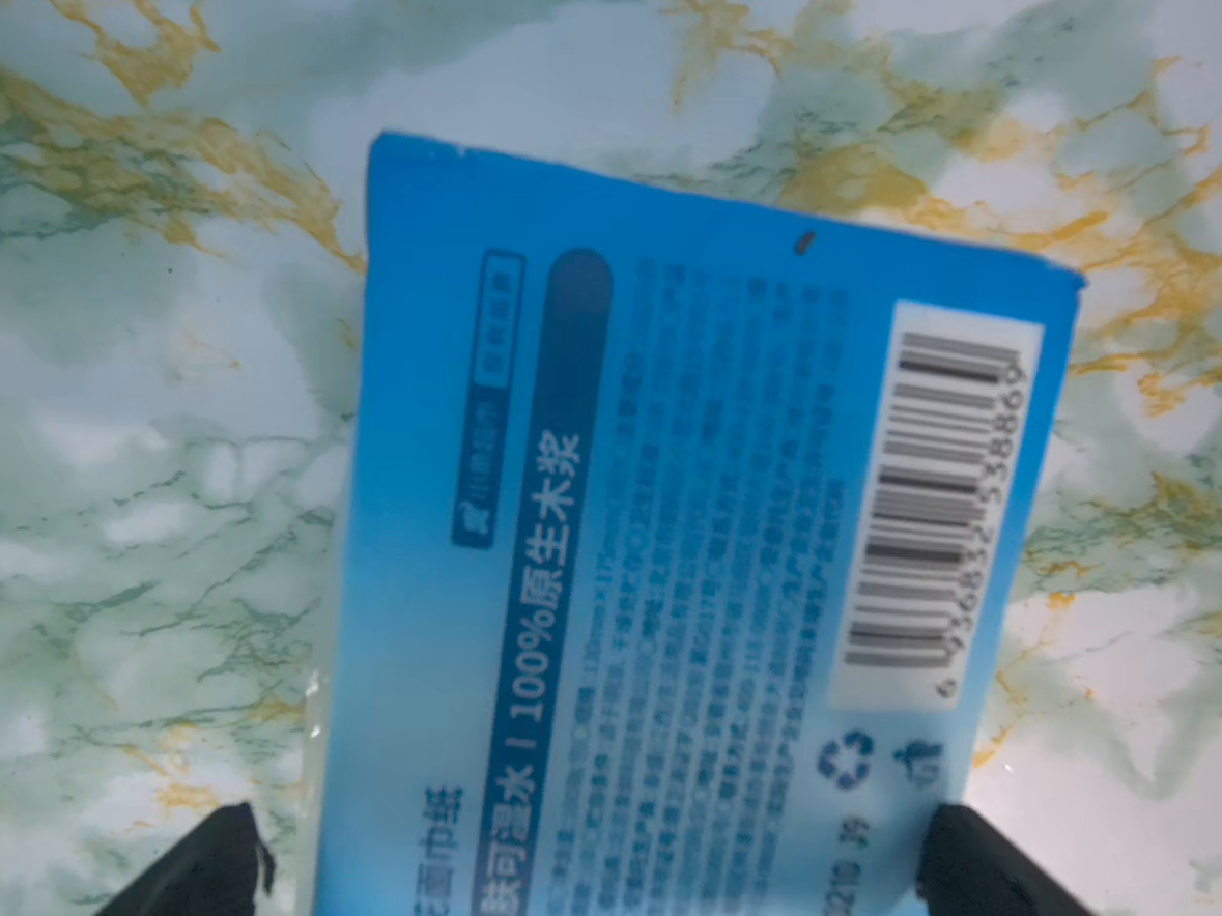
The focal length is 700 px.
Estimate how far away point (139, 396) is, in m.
0.140
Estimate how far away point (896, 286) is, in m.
0.078
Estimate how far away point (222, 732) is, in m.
0.153
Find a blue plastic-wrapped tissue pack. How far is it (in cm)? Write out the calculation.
Position in the image: (680, 565)
Edge pixels: (340, 621), (986, 682)
Size in pixels = sqrt((986 - 340)**2 + (682 - 621)**2) = 649 px
Physical size ~ 7.8 cm
Depth = focal length * physical size / size in pixels = 700 * 7.8 / 649 = 8.4 cm
